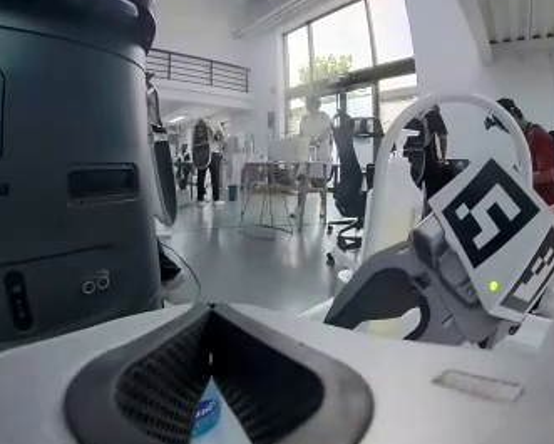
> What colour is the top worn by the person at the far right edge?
The person at the far right edge is wearing a red top.
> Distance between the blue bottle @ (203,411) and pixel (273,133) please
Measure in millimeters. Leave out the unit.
6504
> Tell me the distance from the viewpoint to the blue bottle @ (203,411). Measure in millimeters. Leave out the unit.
196
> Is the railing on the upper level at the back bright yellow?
No, the railing on the upper level is dark, not bright yellow.
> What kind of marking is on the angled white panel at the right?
A black and white square marker pattern
